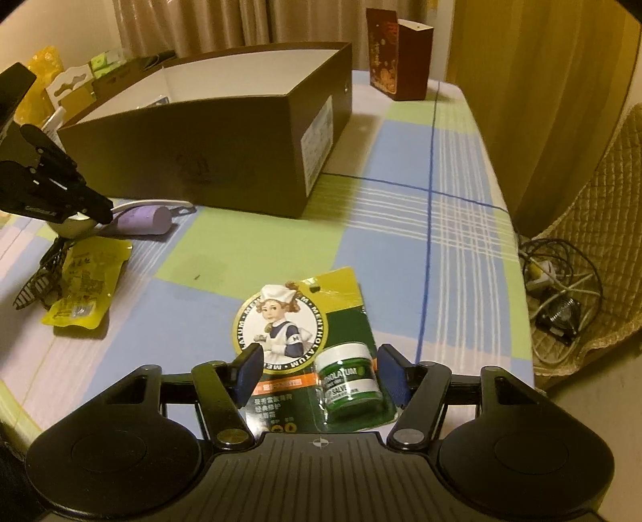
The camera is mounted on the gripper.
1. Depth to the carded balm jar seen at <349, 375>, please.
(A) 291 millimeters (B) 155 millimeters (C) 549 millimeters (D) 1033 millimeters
(B) 155 millimeters
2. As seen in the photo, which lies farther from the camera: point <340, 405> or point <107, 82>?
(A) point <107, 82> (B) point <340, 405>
(A) point <107, 82>
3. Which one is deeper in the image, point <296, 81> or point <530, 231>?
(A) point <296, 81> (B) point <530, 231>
(B) point <530, 231>
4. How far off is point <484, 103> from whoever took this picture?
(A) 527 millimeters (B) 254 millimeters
(A) 527 millimeters
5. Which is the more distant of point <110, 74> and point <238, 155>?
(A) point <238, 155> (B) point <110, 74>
(B) point <110, 74>
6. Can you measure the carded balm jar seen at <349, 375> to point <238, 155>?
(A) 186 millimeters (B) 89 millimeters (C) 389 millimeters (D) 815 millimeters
(A) 186 millimeters
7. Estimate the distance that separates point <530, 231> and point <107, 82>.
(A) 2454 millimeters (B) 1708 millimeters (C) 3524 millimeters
(B) 1708 millimeters
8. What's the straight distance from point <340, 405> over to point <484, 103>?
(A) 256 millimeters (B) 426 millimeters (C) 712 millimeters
(C) 712 millimeters
